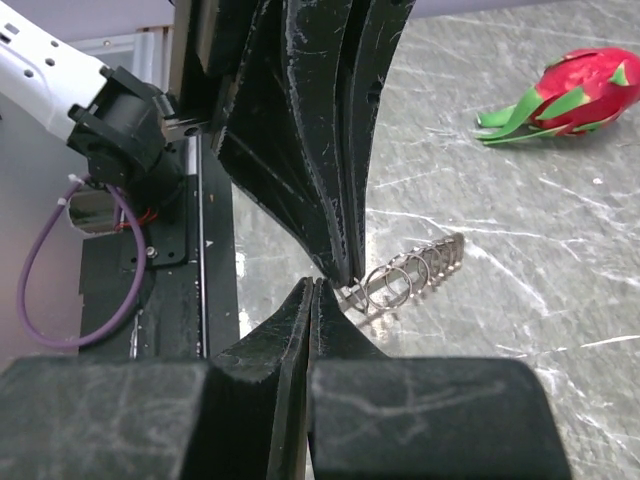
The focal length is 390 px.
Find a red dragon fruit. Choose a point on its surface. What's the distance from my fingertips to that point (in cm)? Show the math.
Where the fingertips would meet: pixel (313, 287), depth ~ 14.9 cm
Red dragon fruit: pixel (585, 89), depth ~ 42.2 cm
Forward = object depth - fingertip depth = 42.2 - 14.9 = 27.3 cm
Right of the fingertips ~ 28.6 cm
Down from the fingertips ~ -18.0 cm
Straight-line distance = sqrt(forward**2 + right**2 + down**2) = sqrt(27.3**2 + 28.6**2 + (-18.0)**2) = 43.4 cm
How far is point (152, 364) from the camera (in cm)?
3.4
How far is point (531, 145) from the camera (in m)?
0.49
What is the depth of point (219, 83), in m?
0.15
